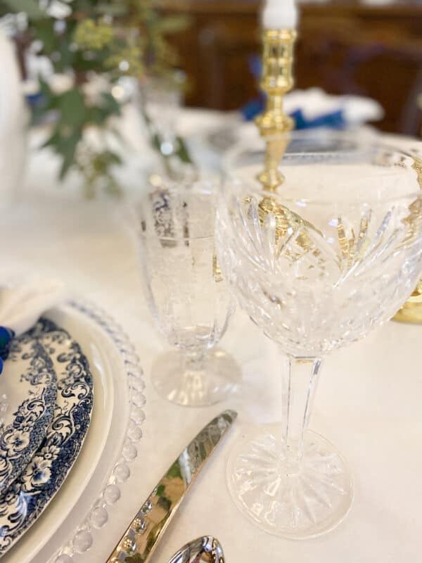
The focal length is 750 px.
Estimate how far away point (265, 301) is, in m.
0.449
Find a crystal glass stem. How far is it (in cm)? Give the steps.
Position in the image: (297, 405)
Edge pixels: (289, 473), (303, 357)
Apparent span = √((303 − 289)² + (473 − 357)²) = 117 px
Physical span ≈ 7.6 cm
Distance from the camera = focal length × physical span ÷ apparent span = 750 × 7.6 ÷ 117 = 48.7 cm
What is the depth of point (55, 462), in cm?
44.6
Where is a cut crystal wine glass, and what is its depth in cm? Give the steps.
Position in the image: (188, 292)
Edge pixels: (175, 186), (200, 404)
Apparent span = √((200 − 175)² + (404 − 186)²) = 219 px
Physical span ≈ 15.4 cm
Distance from the camera = focal length × physical span ÷ apparent span = 750 × 15.4 ÷ 219 = 52.7 cm
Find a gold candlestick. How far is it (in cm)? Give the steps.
Position in the image: (277, 126)
Edge pixels: (275, 31), (277, 238)
Apparent span = √((277 − 275)² + (238 − 31)²) = 207 px
Physical span ≈ 18.0 cm
Distance from the camera = focal length × physical span ÷ apparent span = 750 × 18.0 ÷ 207 = 65.2 cm
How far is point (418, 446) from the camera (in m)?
0.507
